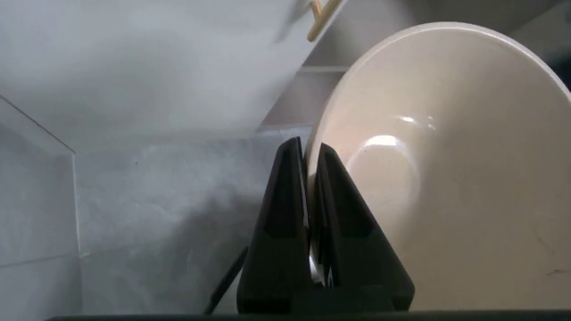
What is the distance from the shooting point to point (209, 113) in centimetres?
57.0

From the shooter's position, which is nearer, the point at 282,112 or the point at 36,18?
the point at 36,18

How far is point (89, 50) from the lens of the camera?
308 mm

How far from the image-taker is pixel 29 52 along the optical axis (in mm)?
291

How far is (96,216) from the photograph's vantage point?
69.4 cm

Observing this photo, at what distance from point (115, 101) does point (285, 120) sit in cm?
51.5

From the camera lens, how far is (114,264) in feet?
2.268

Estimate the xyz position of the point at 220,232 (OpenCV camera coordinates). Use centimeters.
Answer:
(-17.4, 18.4, 79.3)

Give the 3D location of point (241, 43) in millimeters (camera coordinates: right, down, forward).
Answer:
(-54, -150, 359)

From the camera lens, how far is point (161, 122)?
559mm

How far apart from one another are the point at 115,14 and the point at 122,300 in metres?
0.659

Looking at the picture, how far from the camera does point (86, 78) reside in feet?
1.167

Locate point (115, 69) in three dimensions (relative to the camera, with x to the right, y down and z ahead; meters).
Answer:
(-0.208, -0.117, 0.355)

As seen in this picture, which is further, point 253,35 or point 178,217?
point 178,217

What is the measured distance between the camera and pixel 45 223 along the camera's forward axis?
520 mm

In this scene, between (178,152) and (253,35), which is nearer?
(253,35)

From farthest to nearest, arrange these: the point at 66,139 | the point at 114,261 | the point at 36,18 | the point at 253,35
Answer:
the point at 114,261 → the point at 66,139 → the point at 253,35 → the point at 36,18

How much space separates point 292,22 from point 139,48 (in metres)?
0.176

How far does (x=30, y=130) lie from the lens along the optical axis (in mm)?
461

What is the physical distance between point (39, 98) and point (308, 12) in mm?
360

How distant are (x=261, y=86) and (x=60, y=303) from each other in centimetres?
55.5

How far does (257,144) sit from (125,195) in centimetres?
37.9

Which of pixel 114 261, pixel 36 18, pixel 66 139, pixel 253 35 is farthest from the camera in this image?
pixel 114 261
